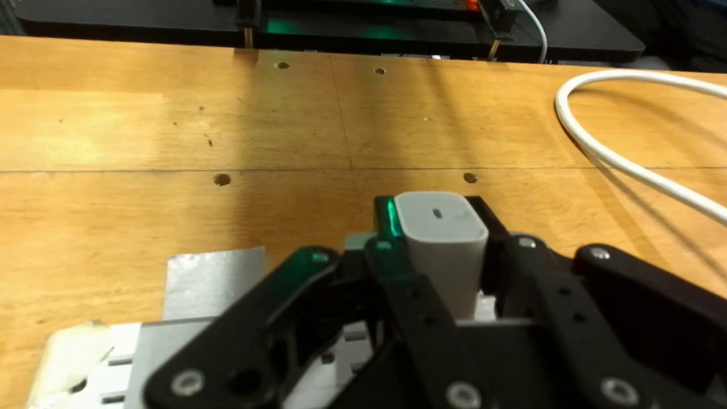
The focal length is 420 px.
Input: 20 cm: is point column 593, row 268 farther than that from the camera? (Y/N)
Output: N
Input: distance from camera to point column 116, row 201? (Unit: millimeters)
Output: 229 mm
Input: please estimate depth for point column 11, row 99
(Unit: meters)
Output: 0.268 m
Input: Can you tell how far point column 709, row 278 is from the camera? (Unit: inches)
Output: 10.1 in
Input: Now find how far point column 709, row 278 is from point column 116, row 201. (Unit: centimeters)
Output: 35.2 cm
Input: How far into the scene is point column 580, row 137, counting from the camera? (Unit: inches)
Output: 12.7 in
